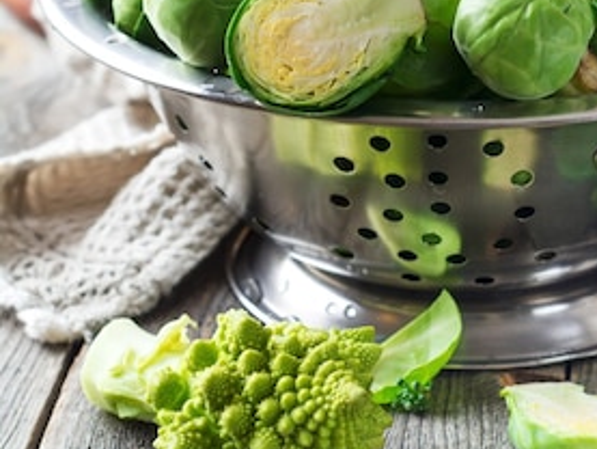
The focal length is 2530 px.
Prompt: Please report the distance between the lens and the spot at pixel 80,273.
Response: 68.8 cm

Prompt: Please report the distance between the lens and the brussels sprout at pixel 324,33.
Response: 59.0 cm

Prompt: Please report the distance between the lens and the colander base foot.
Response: 65.4 cm

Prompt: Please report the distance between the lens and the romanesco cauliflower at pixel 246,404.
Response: 58.4 cm

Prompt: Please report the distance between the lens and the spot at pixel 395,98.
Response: 61.3 cm

